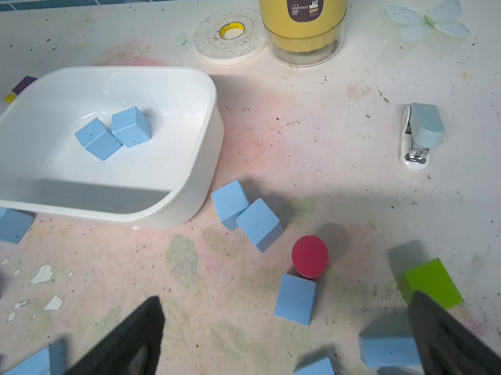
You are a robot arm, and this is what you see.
Prompt: Need the left-right offset of the single blue block at (295,300) wrt the fingertips. Use mm.
Response: Looks like 11 mm to the right.

Prompt: The red cylinder at (309,256): nearer than 70 mm to the end effector's fingertips?
Response: nope

Prompt: How far forward until the jaws are level with the single blue block at (295,300) (mm)?
Response: 71 mm in the pointing direction.

Prompt: How far is the green block at (433,283) from where the fingertips are (mm)?
Response: My estimate: 146 mm.

